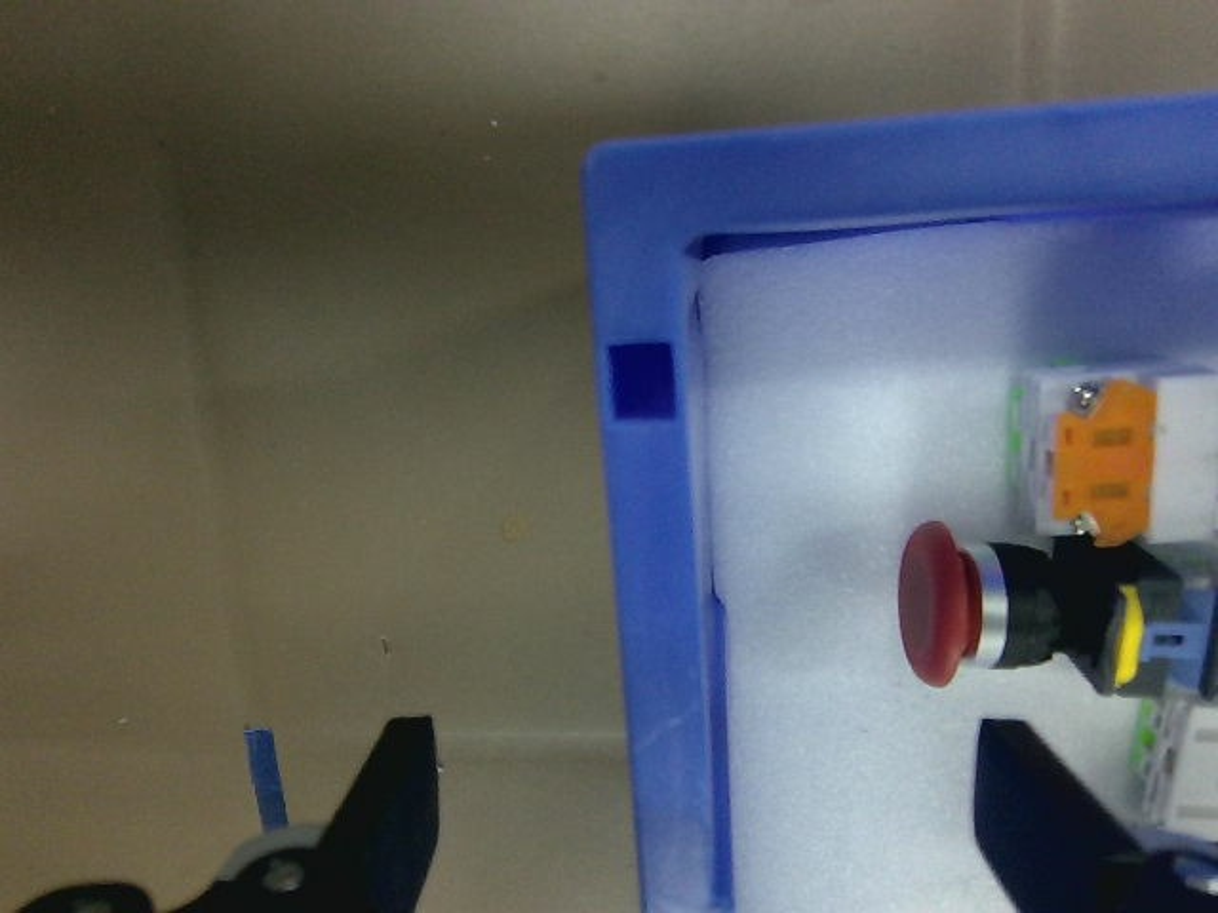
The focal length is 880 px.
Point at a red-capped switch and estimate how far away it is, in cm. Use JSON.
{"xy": [942, 605], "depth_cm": 19.7}
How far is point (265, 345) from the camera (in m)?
0.26
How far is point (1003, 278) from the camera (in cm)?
21.5
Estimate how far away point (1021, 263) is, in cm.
21.5
